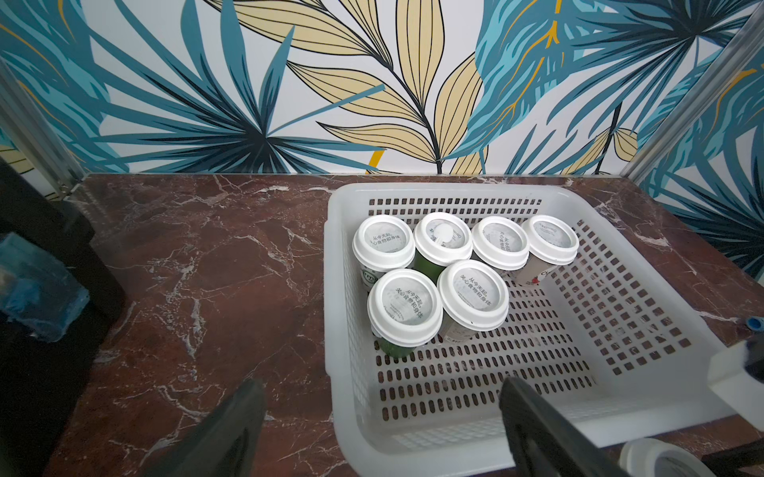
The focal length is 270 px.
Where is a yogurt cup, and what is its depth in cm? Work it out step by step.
Position in the image: (473, 290)
Endpoints: (443, 301), (509, 300)
Size in the image = √((509 - 443)² + (301 - 300)²) = 66 px
Actual size ≈ 6.6 cm
Distance from the camera = focal length · actual size / size in the image = 270 · 6.6 / 66 = 27.0 cm
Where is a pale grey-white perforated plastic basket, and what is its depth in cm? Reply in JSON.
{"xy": [601, 335], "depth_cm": 32.2}
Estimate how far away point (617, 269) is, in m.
0.318
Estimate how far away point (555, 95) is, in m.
0.529
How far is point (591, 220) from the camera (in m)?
0.350
